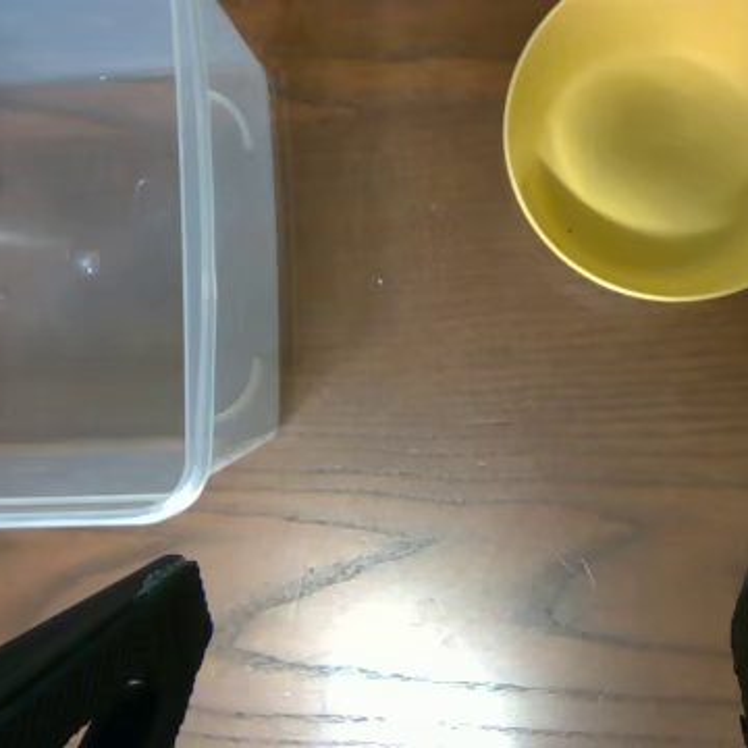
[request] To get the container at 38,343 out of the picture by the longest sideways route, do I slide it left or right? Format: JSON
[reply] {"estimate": "right"}
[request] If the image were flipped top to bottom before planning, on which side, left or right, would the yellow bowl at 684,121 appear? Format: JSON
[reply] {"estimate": "right"}
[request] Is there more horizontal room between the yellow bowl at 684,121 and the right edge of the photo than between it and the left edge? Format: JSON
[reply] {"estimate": "no"}
